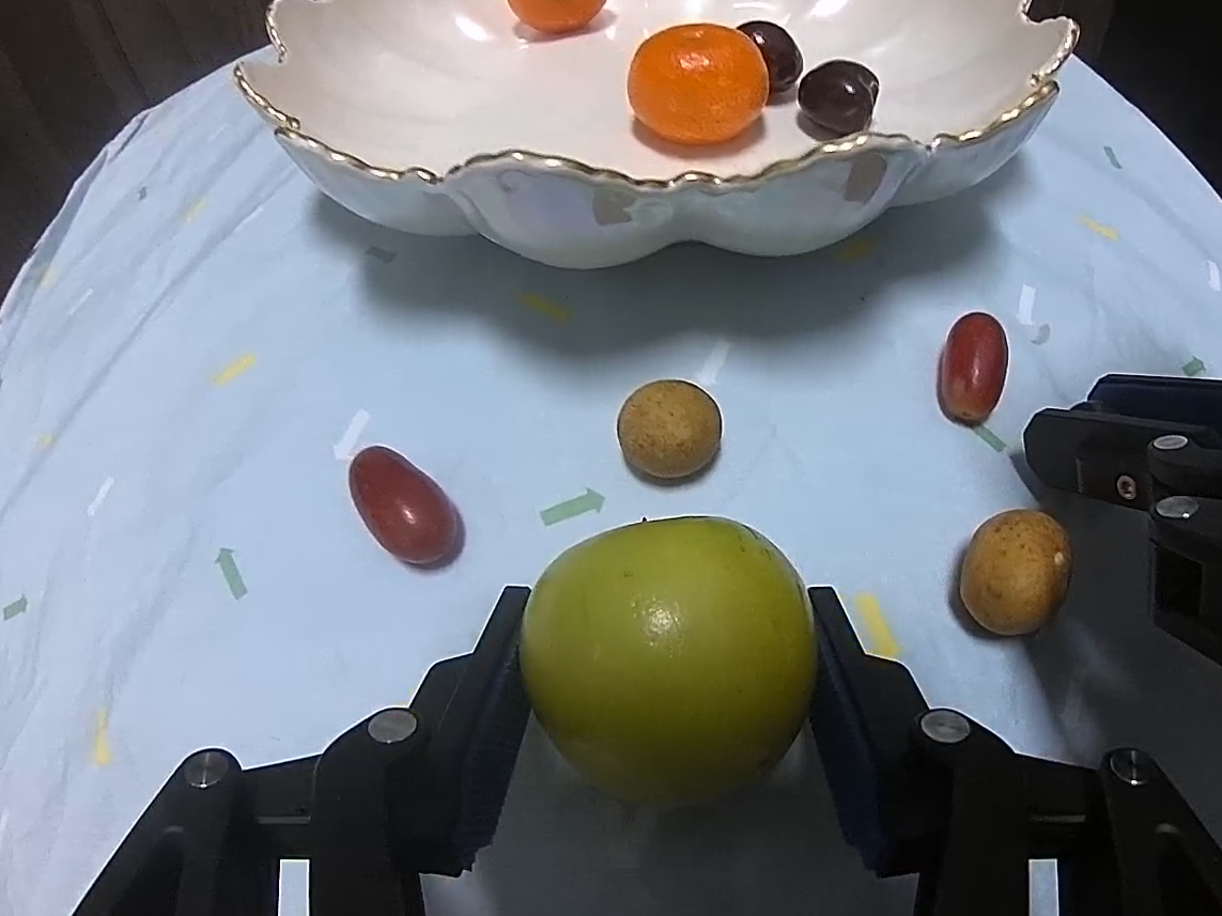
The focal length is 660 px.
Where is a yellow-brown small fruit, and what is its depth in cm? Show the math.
Location: (665, 425)
Edges: (617, 430), (721, 430)
Size in the image = 721 - 617 = 104 px
Physical size ≈ 2.3 cm
Depth = focal length · physical size / size in the image = 660 · 2.3 / 104 = 14.6 cm
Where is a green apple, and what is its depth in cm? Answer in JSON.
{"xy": [665, 637], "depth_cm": 8.6}
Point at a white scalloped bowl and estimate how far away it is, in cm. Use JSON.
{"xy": [404, 88], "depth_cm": 22.4}
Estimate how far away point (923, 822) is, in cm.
6.2
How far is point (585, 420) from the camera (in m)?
0.16
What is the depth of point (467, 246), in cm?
19.5
